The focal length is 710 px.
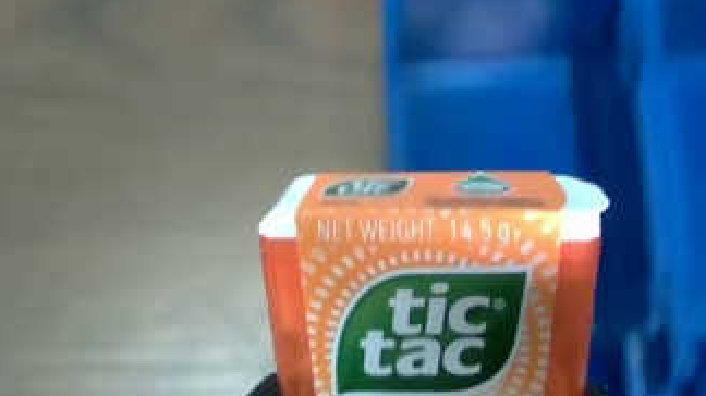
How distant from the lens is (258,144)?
0.34 meters

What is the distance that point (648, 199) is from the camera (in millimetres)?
239

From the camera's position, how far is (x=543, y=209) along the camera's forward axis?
66 mm

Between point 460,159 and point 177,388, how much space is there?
162 millimetres

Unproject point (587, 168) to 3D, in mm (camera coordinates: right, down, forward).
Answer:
(106, -13, 309)

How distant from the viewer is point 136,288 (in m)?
0.33

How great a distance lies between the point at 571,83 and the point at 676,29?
53 millimetres

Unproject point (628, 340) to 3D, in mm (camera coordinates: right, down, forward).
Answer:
(106, 55, 265)

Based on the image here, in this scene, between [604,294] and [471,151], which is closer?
[604,294]

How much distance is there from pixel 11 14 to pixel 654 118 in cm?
30.4

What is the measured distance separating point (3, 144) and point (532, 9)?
0.25 m

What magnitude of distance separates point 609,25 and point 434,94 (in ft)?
0.30

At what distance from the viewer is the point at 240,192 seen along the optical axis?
0.34m

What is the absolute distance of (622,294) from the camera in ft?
0.88

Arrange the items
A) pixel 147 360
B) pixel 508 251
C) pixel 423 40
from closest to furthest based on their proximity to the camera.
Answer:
pixel 508 251 → pixel 423 40 → pixel 147 360

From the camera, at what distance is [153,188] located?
33.9 centimetres

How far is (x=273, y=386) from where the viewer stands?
8.1cm

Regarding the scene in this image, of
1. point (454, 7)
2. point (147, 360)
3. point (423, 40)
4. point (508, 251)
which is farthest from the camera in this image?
point (147, 360)

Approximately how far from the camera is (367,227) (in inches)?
2.68

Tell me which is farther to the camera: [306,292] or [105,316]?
[105,316]

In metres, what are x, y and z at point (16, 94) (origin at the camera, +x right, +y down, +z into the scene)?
(-0.160, -0.050, 0.351)

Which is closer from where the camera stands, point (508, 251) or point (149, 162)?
point (508, 251)

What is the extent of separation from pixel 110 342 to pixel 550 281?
0.29 m
